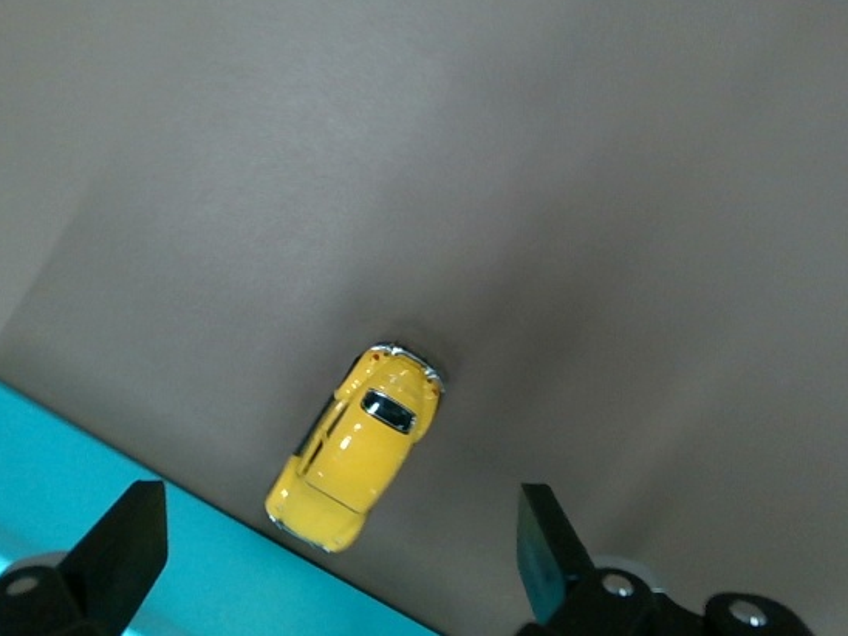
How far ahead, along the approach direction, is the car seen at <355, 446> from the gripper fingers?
10.2 cm
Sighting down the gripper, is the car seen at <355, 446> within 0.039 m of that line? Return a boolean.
true
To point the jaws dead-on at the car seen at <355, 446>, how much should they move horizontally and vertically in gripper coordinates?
left by 0.2 cm and down by 2.5 cm
